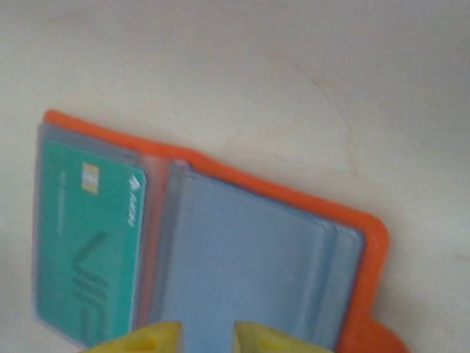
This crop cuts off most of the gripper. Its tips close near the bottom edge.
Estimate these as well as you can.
To be level with the teal credit card, the gripper must still advance 8.7 cm.
For the fingers to line up with the teal credit card, the hand should shift 4.7 cm to the left.
